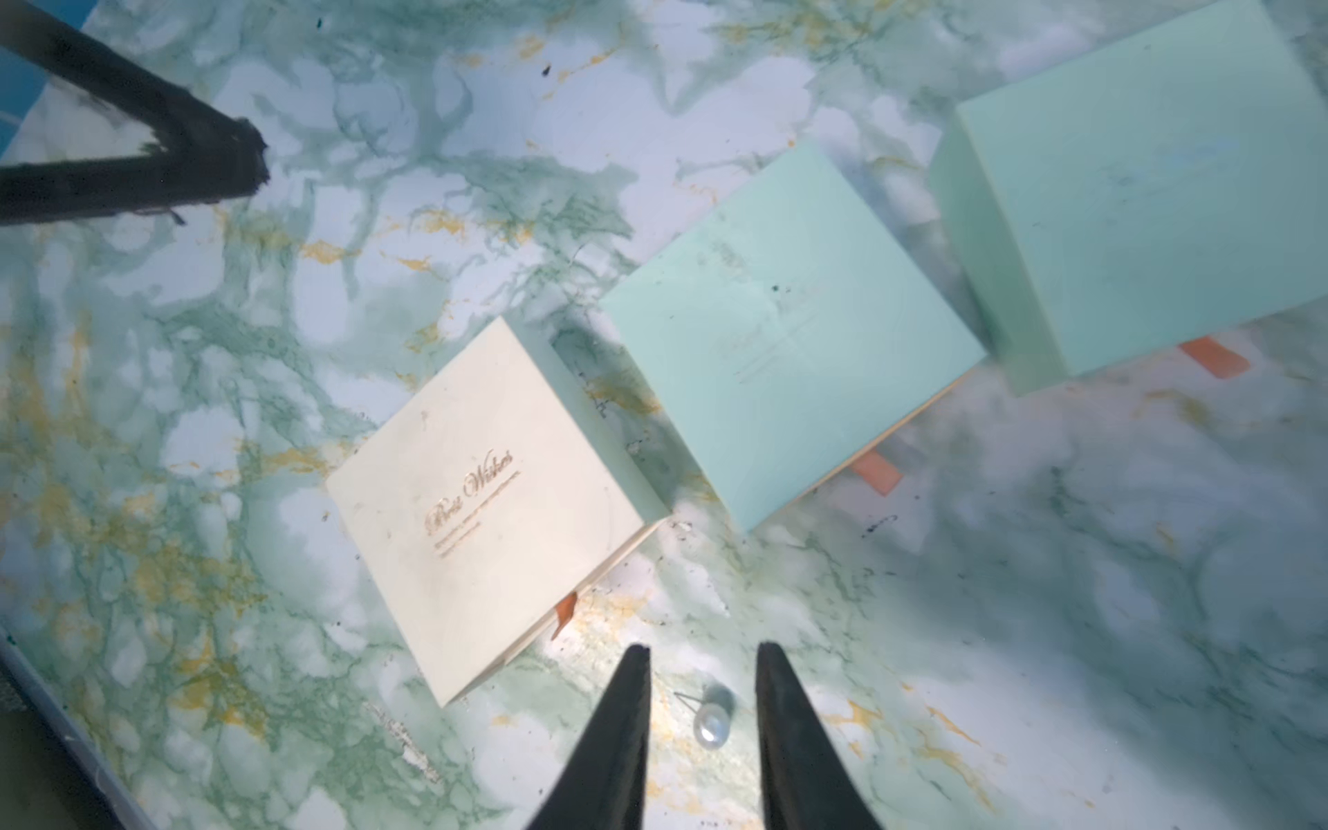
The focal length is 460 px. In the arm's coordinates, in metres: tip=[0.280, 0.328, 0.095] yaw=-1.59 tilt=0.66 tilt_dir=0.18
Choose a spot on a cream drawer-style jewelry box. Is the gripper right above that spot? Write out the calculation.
Cream drawer-style jewelry box: at (495, 499)
Spot straight below the gripper: (725, 592)
Gap right in the image: about -0.079 m
Gap up in the image: about 0.032 m
Image right, in the arm's axes = (cos(yaw), sin(yaw)) = (cos(-1.59), sin(-1.59)) = (-0.019, -1.000)
Image up, in the arm's axes = (-sin(yaw), cos(yaw)) = (1.000, -0.019)
Move = gap right * image right + gap up * image up = -0.079 * (-0.019, -1.000) + 0.032 * (1.000, -0.019) = (0.034, 0.078) m
Target = tip + move = (0.280, 0.328) + (0.034, 0.078) = (0.314, 0.406) m
Distance to move = sqrt(0.034^2 + 0.078^2) = 0.085 m
Lined up (within 0.02 m)? 0.085 >= 0.02, so no
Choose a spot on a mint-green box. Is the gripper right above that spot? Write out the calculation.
Mint-green box: at (1131, 177)
Spot straight below the gripper: (725, 592)
Gap right in the image: about 0.129 m
Gap up in the image: about 0.125 m
Image right, in the arm's axes = (cos(yaw), sin(yaw)) = (cos(-1.59), sin(-1.59)) = (-0.019, -1.000)
Image up, in the arm's axes = (-sin(yaw), cos(yaw)) = (1.000, -0.019)
Move = gap right * image right + gap up * image up = 0.129 * (-0.019, -1.000) + 0.125 * (1.000, -0.019) = (0.123, -0.131) m
Target = tip + move = (0.280, 0.328) + (0.123, -0.131) = (0.403, 0.197) m
Distance to move = sqrt(0.123^2 + (-0.131)^2) = 0.180 m
Lined up (within 0.02 m)? 0.180 >= 0.02, so no
